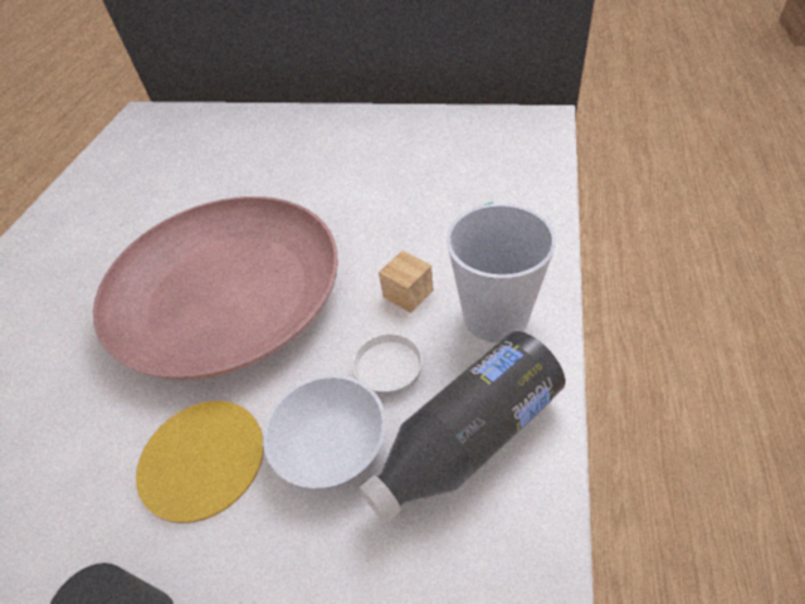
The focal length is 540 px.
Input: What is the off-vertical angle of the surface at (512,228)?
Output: 8 degrees
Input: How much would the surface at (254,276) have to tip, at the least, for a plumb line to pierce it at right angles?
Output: 0 degrees
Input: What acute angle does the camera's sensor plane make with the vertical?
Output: 49 degrees
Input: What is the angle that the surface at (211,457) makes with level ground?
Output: 0 degrees
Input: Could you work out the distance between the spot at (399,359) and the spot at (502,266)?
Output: 5 inches
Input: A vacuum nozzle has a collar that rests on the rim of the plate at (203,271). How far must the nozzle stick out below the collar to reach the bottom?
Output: 1 inch
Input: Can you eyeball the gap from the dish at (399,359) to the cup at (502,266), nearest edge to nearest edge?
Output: 2 inches
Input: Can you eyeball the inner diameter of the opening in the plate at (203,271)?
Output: 9 inches
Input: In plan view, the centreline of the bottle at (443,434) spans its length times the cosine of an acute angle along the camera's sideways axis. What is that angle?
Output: 41 degrees
